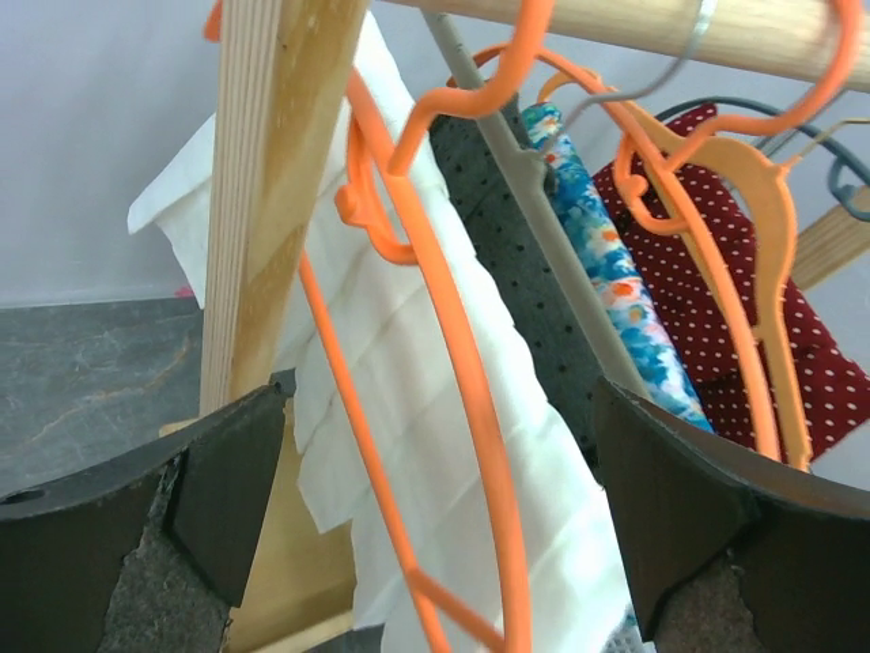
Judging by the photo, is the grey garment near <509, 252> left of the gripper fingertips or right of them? right
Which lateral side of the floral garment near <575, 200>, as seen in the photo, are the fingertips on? left
